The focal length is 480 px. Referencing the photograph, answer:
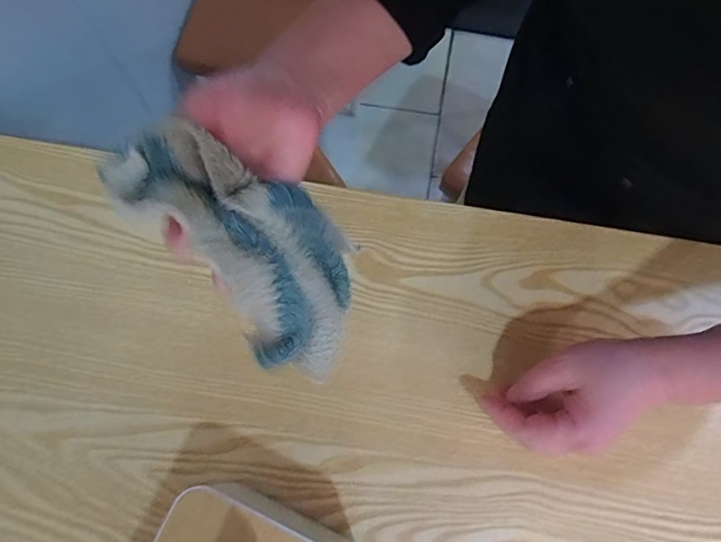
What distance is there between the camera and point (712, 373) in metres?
0.290

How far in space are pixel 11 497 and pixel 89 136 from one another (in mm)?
544

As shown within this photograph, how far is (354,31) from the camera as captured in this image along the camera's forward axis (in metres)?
0.309

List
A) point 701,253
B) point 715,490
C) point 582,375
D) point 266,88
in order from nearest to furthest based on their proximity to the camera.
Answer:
point 266,88
point 582,375
point 715,490
point 701,253

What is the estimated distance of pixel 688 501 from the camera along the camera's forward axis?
364 millimetres

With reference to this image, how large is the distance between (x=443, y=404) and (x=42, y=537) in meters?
0.325

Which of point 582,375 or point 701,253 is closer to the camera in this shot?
point 582,375

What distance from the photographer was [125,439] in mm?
386

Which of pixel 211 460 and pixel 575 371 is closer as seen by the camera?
pixel 575 371

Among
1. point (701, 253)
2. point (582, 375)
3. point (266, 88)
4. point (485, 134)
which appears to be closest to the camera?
point (266, 88)

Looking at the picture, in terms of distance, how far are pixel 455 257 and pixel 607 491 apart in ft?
0.720

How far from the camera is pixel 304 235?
293 mm

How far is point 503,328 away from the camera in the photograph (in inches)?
16.24

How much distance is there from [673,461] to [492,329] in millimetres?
169

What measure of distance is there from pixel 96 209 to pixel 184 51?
58.4cm

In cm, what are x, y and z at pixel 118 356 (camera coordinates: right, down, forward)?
(-20.8, 7.3, 41.1)

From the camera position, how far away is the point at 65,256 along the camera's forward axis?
1.457ft

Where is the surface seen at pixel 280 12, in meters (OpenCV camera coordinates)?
(-0.168, -0.544, 1.003)

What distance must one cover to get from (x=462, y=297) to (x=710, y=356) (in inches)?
7.16

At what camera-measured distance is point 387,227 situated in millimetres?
445

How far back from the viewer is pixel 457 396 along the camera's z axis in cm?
39.3

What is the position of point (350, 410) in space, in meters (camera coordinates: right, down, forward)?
(-0.008, 0.114, 0.391)
